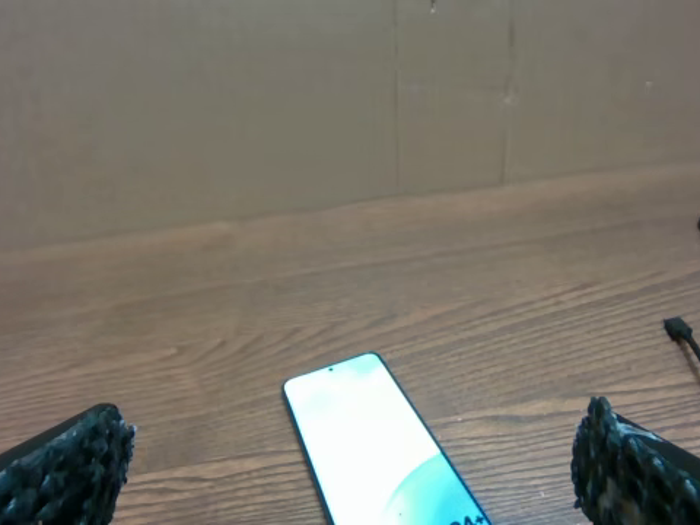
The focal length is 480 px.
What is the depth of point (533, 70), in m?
0.59
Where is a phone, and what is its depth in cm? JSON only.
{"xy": [388, 480], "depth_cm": 26.4}
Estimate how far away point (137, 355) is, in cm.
39.0
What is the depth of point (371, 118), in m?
0.59
